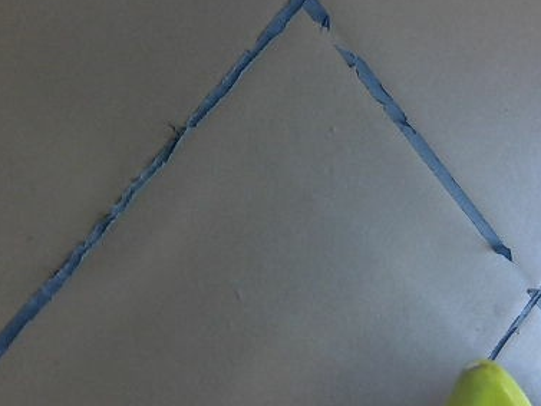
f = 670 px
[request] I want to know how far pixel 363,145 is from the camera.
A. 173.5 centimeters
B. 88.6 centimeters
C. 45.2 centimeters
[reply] C. 45.2 centimeters
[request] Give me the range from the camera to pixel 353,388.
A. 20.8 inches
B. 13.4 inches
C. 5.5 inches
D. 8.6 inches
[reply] A. 20.8 inches
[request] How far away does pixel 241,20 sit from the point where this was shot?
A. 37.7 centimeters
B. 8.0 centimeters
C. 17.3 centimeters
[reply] A. 37.7 centimeters
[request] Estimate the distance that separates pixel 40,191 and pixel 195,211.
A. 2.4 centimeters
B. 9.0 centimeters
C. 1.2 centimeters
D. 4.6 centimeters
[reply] B. 9.0 centimeters
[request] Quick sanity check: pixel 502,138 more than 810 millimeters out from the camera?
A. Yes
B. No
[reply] B. No
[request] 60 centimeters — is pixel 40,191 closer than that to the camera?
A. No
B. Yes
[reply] B. Yes
